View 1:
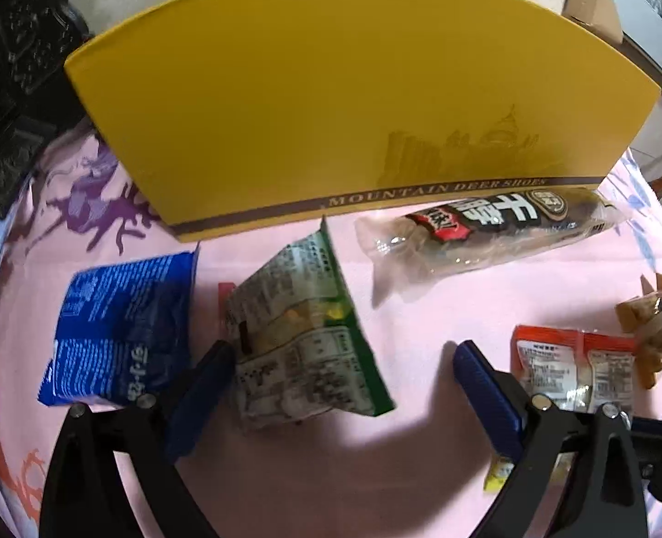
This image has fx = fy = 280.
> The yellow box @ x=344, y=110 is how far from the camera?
91 mm.
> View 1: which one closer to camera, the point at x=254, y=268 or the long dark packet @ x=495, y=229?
The long dark packet @ x=495, y=229.
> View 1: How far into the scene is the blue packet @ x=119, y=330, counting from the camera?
100 mm.
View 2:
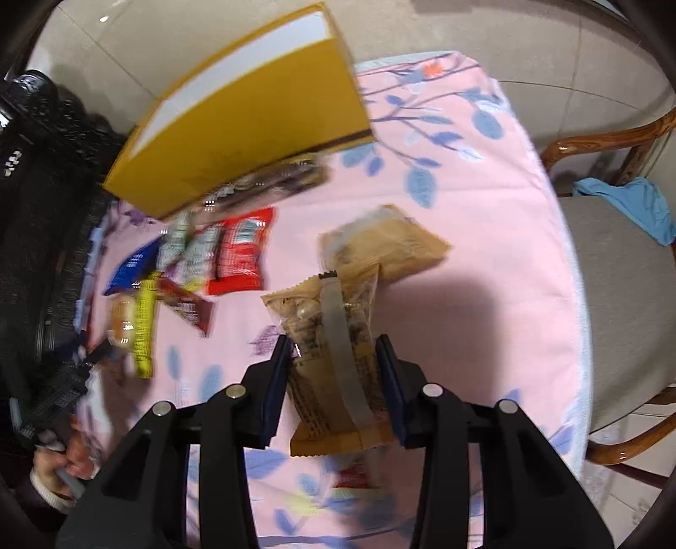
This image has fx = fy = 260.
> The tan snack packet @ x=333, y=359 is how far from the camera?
106 mm.
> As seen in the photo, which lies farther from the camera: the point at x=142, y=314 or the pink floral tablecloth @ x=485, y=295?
The point at x=142, y=314.
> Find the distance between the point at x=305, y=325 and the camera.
112 mm.
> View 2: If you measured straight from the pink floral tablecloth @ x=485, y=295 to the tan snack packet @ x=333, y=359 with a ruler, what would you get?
115 mm.
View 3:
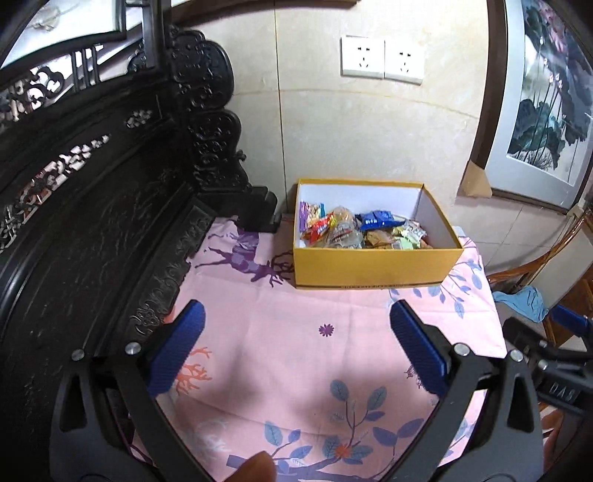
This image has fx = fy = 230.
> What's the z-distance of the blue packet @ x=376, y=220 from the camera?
464 mm.
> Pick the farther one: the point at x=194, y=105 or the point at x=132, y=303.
The point at x=194, y=105.
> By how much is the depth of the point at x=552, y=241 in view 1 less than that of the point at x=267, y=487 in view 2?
51 mm.
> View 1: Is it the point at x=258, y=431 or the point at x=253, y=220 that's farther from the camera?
The point at x=253, y=220.
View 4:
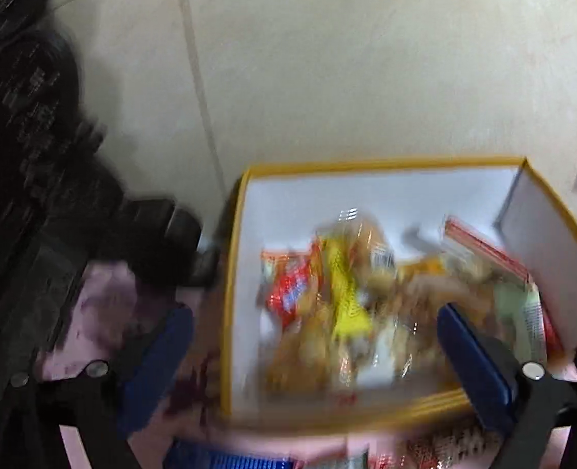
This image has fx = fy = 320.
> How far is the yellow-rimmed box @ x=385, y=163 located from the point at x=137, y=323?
317 mm.
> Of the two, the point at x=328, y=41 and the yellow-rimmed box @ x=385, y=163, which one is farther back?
The yellow-rimmed box @ x=385, y=163.
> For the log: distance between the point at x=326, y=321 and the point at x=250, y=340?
66 mm.
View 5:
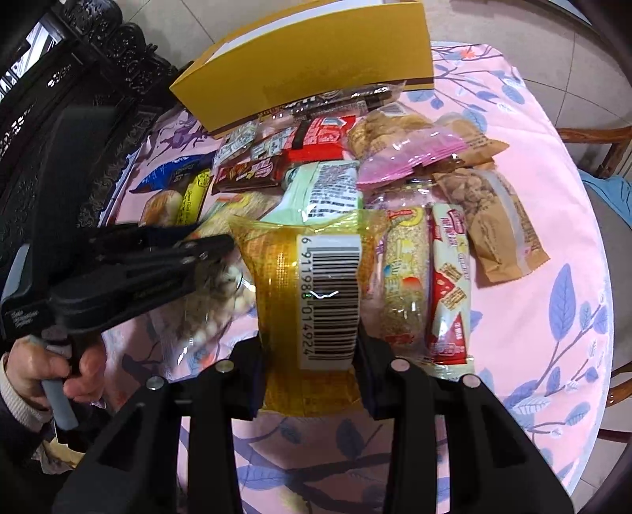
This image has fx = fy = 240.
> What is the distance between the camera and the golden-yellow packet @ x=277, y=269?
92 mm.
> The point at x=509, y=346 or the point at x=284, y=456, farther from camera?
The point at x=284, y=456.
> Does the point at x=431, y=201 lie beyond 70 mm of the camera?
Yes.
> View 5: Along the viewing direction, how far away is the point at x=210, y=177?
278 mm.
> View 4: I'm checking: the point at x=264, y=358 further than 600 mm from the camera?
No.
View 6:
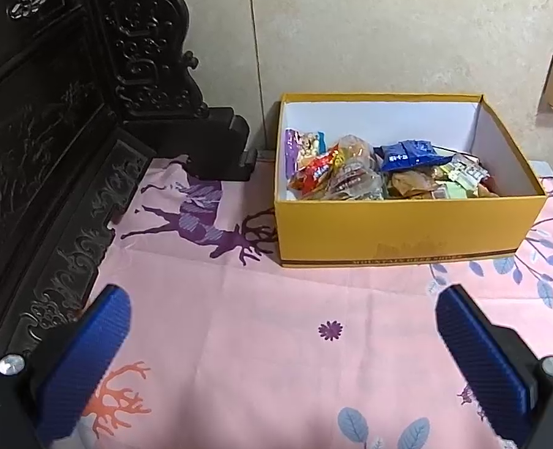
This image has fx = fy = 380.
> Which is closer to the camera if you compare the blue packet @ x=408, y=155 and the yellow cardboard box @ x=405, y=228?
The yellow cardboard box.
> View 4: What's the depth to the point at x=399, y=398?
241 mm.
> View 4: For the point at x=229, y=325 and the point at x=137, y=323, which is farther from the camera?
The point at x=137, y=323.
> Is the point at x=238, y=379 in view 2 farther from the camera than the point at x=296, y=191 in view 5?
Yes.
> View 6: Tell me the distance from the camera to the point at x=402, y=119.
549 mm.
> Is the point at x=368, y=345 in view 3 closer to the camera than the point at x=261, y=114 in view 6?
Yes.
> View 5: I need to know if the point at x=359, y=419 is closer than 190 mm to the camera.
Yes.
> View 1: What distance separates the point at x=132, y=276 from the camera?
122 mm.
